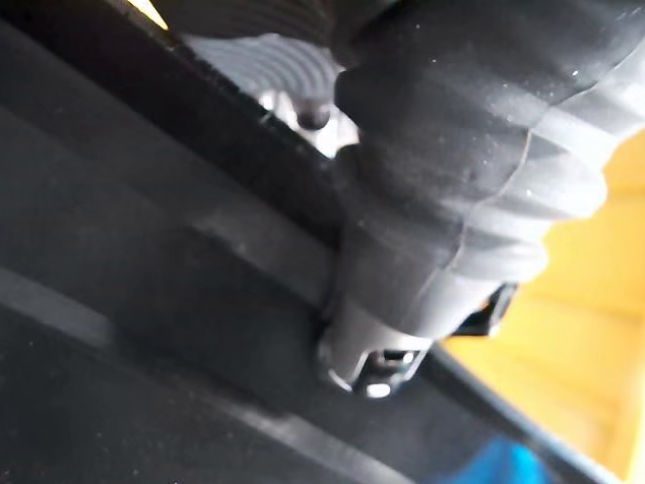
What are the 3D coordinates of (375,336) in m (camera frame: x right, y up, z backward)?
(0.012, -0.021, -0.068)

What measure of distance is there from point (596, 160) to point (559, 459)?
0.102 meters

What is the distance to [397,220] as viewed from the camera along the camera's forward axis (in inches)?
2.49

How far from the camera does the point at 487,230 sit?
0.202ft

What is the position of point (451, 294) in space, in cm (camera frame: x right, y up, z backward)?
(2.7, -1.1, -6.3)

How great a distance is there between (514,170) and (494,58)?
0.020m

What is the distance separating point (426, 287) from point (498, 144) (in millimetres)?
31

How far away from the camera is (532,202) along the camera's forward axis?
0.060 metres

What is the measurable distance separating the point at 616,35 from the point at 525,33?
13mm

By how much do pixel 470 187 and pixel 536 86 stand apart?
0.065 ft

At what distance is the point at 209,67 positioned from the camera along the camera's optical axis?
0.085 metres

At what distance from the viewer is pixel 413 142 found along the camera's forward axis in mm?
62

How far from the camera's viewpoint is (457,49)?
0.055 m

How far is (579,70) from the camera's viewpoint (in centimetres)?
5.0

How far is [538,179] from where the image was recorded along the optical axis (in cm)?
5.9

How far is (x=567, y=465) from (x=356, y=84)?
13.8cm

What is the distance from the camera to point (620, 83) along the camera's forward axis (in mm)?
51

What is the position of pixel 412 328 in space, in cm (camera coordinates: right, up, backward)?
(1.9, -1.9, -6.5)
